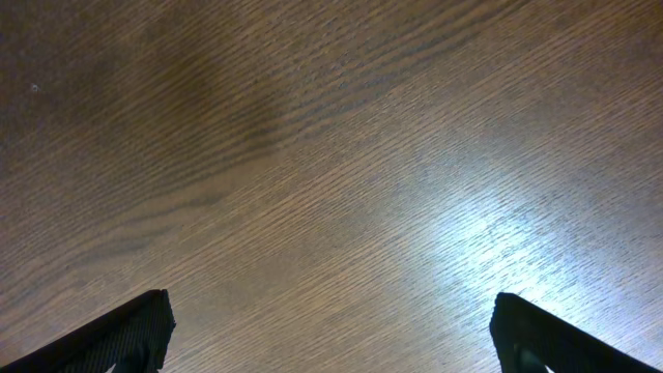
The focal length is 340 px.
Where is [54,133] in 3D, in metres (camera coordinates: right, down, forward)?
(-0.147, -0.028, 0.179)

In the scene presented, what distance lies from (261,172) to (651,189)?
0.763 feet

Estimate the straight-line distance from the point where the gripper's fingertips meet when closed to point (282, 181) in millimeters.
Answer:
105

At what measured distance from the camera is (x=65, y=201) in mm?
186

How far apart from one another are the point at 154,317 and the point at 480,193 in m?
0.176

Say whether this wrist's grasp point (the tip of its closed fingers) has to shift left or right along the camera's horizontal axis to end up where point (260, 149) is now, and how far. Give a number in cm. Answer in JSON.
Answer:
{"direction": "left", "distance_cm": 3.7}

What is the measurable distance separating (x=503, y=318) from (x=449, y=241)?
11.6cm

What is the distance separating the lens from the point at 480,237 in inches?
7.95

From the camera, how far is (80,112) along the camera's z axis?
17.7 centimetres

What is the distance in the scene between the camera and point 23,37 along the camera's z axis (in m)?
0.169

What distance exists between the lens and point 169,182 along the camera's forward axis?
187 mm

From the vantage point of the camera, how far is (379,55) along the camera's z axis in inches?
7.04

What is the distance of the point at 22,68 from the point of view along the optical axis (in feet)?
0.564

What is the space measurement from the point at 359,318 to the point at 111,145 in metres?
0.175

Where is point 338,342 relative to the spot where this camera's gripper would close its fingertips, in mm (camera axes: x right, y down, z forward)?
(6, 65, 117)

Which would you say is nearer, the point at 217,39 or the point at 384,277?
the point at 217,39

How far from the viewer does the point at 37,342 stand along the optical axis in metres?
0.202

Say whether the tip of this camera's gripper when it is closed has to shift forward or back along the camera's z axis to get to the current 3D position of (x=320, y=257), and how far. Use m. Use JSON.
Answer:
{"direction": "forward", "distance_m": 0.105}

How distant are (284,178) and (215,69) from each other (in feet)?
0.223

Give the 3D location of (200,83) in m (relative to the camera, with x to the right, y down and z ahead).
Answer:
(-0.068, -0.054, 0.178)

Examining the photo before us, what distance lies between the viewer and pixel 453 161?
19.2cm

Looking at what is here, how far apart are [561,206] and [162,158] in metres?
0.234

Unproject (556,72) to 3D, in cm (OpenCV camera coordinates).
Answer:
(12.7, -6.3, 18.5)
